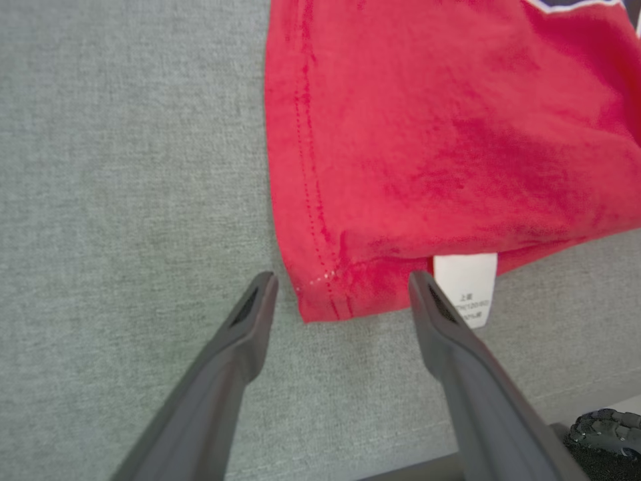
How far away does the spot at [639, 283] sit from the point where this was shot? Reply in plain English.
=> The spot at [639, 283] sits 16.0 cm from the camera.
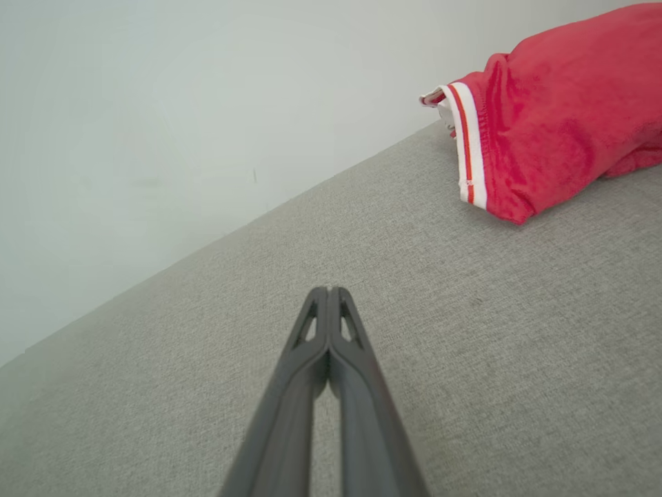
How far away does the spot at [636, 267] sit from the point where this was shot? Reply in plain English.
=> The spot at [636, 267] sits 16.7 cm from the camera.
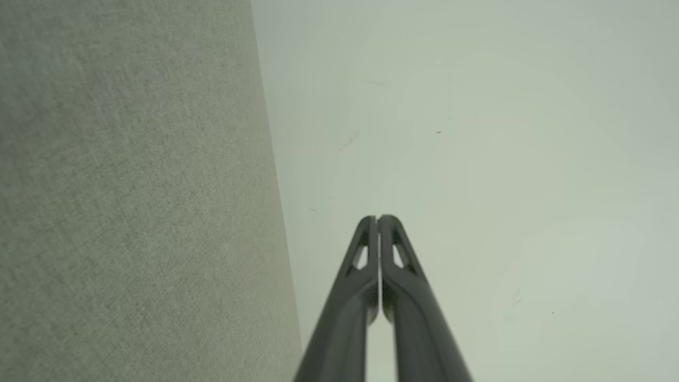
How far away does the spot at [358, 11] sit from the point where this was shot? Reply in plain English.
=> The spot at [358, 11] sits 48.1 cm from the camera.
